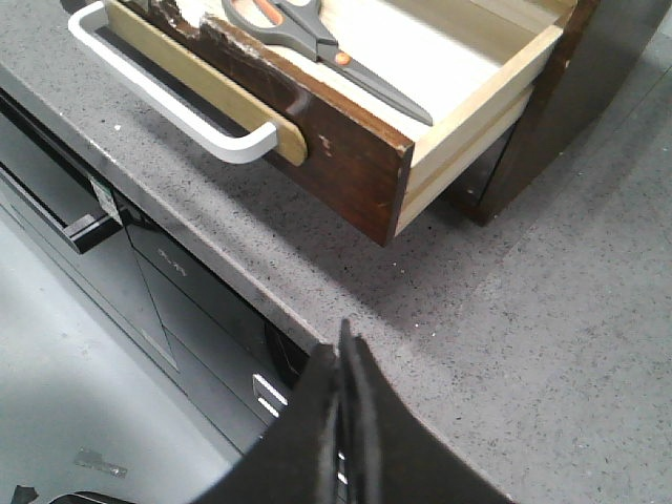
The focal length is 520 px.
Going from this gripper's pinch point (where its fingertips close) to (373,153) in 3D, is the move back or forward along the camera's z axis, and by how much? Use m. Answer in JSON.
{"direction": "forward", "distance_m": 0.115}

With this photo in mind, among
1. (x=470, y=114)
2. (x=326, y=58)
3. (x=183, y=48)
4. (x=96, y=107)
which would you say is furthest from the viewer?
(x=96, y=107)

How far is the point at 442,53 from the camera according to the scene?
1.213 ft

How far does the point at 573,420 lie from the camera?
0.35m

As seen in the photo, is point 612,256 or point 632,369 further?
point 612,256

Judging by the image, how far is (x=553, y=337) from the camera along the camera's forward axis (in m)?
0.38

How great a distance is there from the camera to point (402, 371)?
356 millimetres

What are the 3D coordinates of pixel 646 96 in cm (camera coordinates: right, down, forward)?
(34.3, -15.7, 57.0)

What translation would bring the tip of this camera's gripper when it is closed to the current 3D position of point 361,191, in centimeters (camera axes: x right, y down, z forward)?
(1.1, -5.6, 13.9)

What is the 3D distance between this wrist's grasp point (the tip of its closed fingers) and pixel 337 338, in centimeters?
25.2

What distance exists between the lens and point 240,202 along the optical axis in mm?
431

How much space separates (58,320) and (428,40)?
126.6cm

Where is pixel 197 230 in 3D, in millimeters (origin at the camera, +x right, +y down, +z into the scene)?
(-107, -7, 411)

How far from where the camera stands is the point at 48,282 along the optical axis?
1.38 meters

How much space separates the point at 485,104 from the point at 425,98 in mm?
85

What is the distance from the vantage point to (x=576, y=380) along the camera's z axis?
1.194 ft

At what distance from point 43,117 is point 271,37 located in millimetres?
276

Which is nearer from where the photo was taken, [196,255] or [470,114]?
[470,114]

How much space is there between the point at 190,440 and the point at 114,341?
323 mm

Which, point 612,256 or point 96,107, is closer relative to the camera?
point 612,256

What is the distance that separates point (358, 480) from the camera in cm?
7.4

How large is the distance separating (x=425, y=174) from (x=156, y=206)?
10.36 inches

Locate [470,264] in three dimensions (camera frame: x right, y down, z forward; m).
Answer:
(0.110, 0.019, 0.414)

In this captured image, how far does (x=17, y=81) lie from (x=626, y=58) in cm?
55.7

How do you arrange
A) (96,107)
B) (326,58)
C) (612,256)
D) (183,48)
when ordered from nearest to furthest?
(183,48) < (326,58) < (612,256) < (96,107)

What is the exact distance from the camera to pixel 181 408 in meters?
1.22

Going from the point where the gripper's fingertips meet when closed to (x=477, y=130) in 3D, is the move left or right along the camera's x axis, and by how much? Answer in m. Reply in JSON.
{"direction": "right", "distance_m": 0.076}
